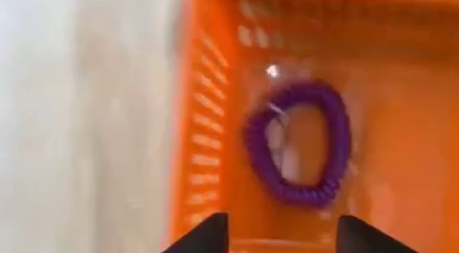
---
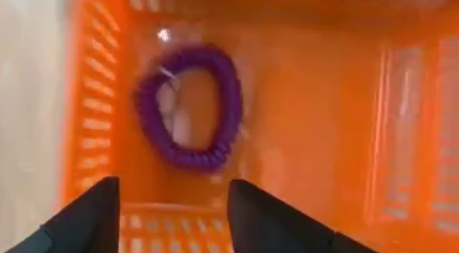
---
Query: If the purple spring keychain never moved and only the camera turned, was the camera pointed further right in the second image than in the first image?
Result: yes
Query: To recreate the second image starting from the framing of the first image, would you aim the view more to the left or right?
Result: right
